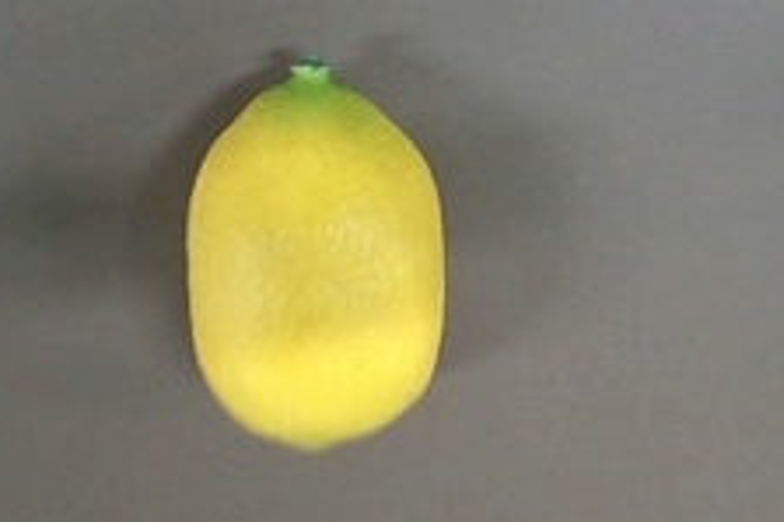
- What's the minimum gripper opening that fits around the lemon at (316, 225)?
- roughly 5.7 centimetres
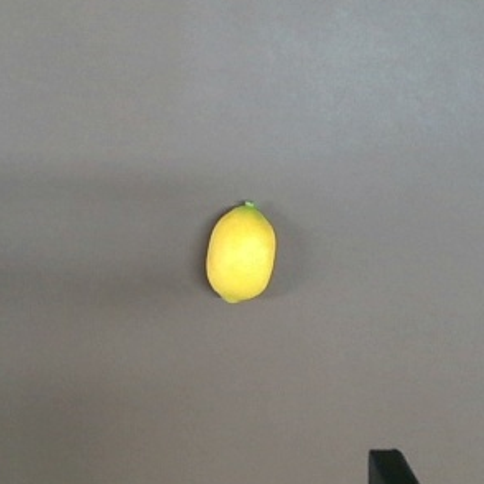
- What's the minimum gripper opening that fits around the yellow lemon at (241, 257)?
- roughly 5.7 centimetres
